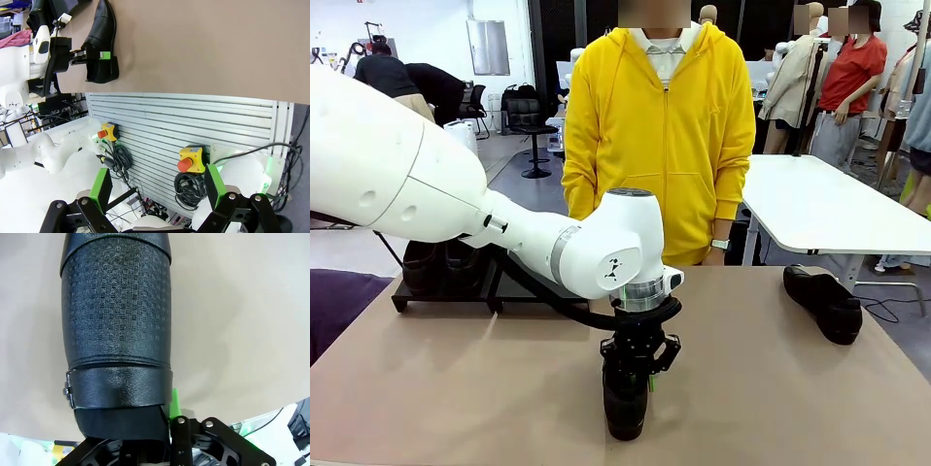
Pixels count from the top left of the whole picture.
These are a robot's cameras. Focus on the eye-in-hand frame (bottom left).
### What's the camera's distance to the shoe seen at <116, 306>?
8.4 centimeters

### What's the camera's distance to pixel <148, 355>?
9.0 centimeters

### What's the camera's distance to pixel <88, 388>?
8.4 centimeters

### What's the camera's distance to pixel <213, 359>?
18.7 centimeters

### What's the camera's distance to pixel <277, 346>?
18.8 centimeters

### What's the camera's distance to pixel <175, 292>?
15.0 centimeters

